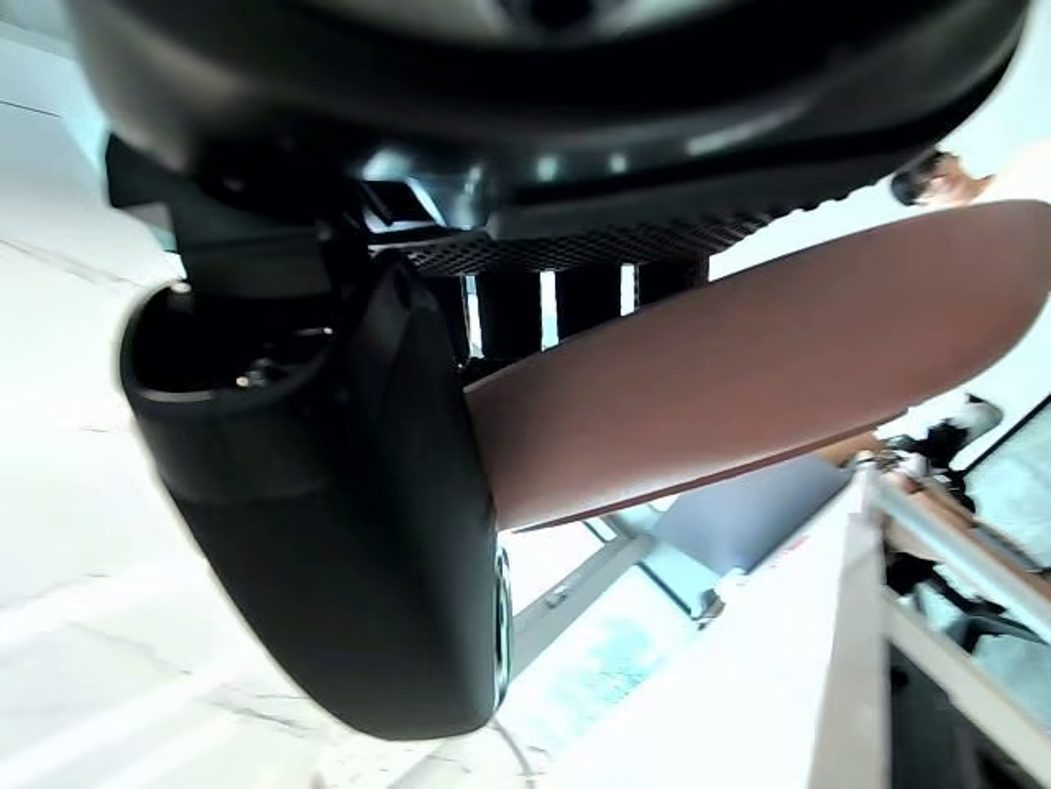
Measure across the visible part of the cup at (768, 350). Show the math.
Physical size ≈ 3.4 cm
Edges: (741, 273), (805, 452)
Size in the image = √((805 − 741)² + (452 − 273)²) = 190 px
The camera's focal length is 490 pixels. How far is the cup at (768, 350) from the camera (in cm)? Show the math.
Depth = focal length × physical size / size in the image = 490 × 3.4 / 190 = 8.8 cm
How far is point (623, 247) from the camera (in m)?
0.083
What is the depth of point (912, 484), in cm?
113.2
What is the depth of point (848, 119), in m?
0.050
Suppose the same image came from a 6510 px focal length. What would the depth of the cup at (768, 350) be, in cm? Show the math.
Depth = focal length × physical size / size in the image = 6510 × 3.4 / 190 = 116.5 cm
